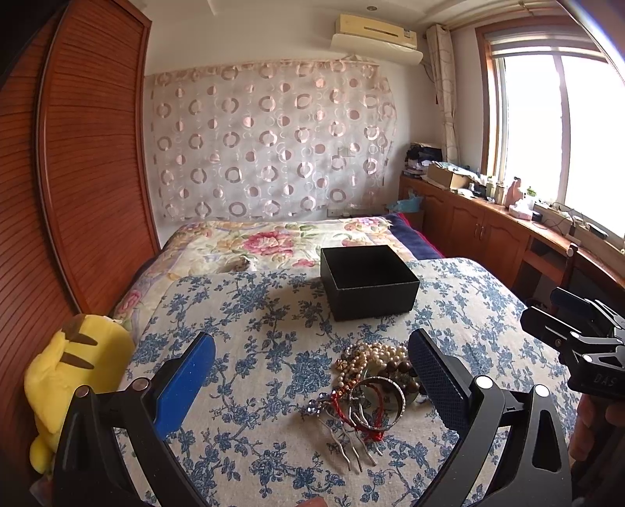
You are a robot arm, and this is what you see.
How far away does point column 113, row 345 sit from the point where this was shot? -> 397 millimetres
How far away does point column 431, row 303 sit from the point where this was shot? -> 367 millimetres
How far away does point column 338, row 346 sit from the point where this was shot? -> 296 millimetres
